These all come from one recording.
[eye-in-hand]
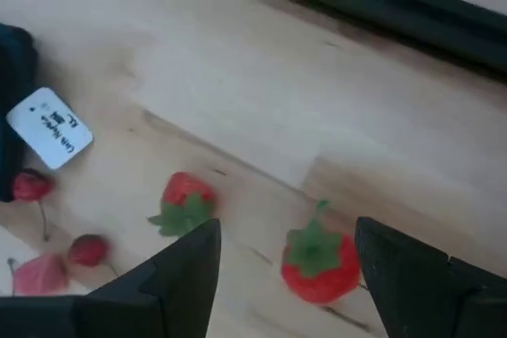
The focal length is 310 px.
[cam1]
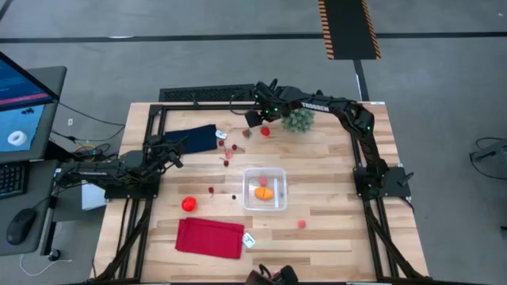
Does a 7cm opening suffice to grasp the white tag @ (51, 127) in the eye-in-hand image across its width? yes
